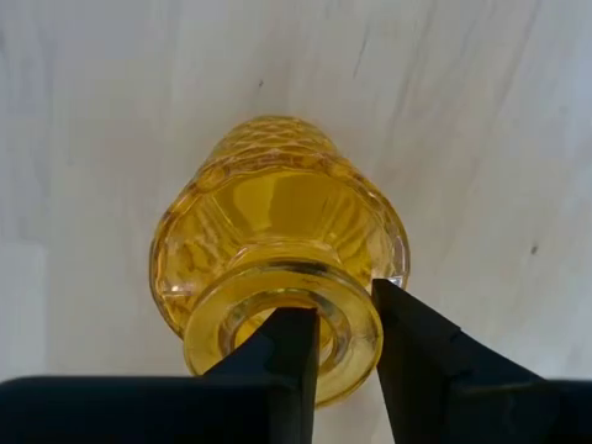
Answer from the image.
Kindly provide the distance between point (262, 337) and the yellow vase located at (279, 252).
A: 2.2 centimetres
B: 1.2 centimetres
A
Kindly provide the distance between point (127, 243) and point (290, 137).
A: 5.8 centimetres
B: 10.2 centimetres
B
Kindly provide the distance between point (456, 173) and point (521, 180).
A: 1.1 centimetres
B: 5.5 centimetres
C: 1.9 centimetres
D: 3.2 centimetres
D
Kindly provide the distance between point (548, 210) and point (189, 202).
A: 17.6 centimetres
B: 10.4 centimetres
A
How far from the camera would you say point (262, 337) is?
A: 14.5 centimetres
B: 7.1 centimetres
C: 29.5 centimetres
B
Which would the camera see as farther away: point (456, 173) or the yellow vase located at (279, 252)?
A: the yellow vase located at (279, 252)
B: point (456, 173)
B
